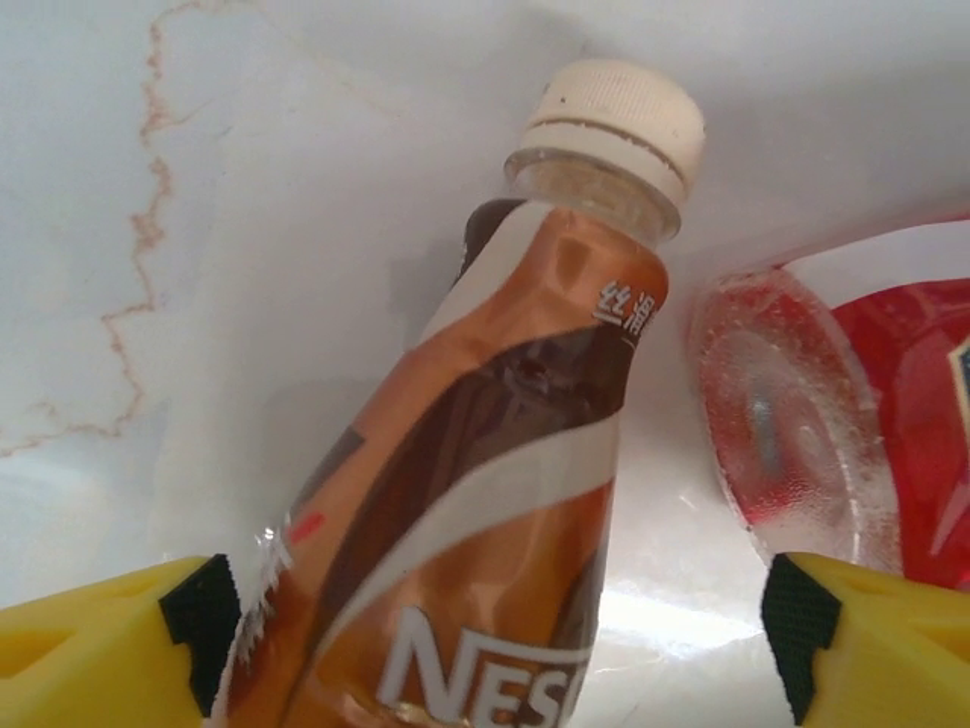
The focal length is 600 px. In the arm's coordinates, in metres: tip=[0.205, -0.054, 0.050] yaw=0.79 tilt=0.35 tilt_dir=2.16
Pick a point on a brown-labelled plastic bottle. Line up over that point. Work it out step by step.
Brown-labelled plastic bottle: at (500, 440)
Spot straight below the gripper: (495, 585)
Error right in the picture ~ 0.000 m
Error up in the picture ~ 0.025 m
Picture right, in the arm's axes = (cos(yaw), sin(yaw)) = (cos(0.79), sin(0.79)) = (0.704, 0.710)
Picture up, in the arm's axes = (-sin(yaw), cos(yaw)) = (-0.710, 0.704)
Move = error right * picture right + error up * picture up = 0.000 * (0.704, 0.710) + 0.025 * (-0.710, 0.704) = (-0.018, 0.018) m
Goal = tip + move = (0.205, -0.054) + (-0.018, 0.018) = (0.187, -0.036) m
Length of the move = sqrt((-0.018)**2 + 0.018**2) = 0.025 m
Lined up before moving (within 0.02 m)? 0.025 >= 0.02, so no
